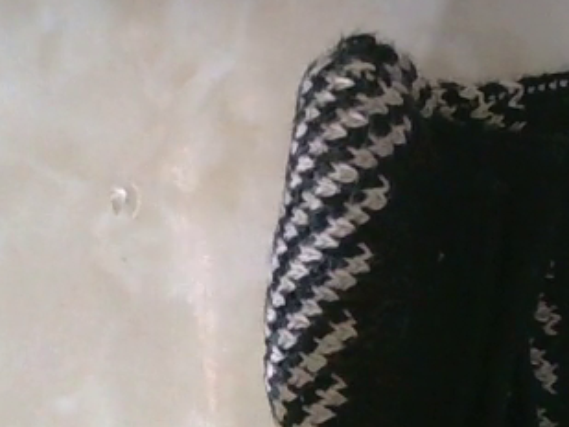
How far away does pixel (223, 126) sit from the point where this was shot in cm?
12.4cm

Is pixel (87, 56) less than 20cm away from where the picture was taken? Reply YES or NO.
YES

How far into the scene is pixel (91, 321), counting from the camera in cm?
12.7cm

What's farther from the viewpoint: pixel (315, 391) or pixel (538, 10)?
pixel (538, 10)

i need the depth for pixel (209, 276)
I need it in cm.
12.2cm

In three-dimensional space, how far apart are pixel (417, 157) and pixel (91, 321) in cm?
6.8cm

